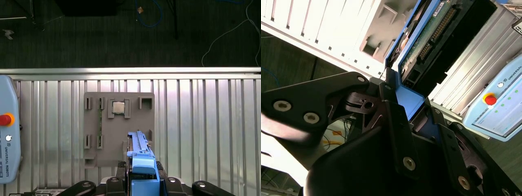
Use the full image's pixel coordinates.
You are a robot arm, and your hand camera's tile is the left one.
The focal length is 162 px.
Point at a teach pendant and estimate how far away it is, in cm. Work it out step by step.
Location: (8, 130)
Edges: (10, 77), (10, 182)
Apparent span = 182 − 77 = 105 px
Real span ≈ 28.3 cm
Distance from the camera = focal length × real span ÷ apparent span = 162 × 28.3 ÷ 105 = 43.7 cm
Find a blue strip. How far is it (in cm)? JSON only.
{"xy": [139, 153], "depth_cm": 13.7}
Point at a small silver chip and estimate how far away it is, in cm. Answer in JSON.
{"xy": [118, 107], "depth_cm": 45.8}
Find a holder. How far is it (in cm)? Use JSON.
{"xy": [118, 130], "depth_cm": 46.9}
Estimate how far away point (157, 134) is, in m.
0.481
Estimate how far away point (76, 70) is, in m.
0.478
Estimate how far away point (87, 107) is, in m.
0.454
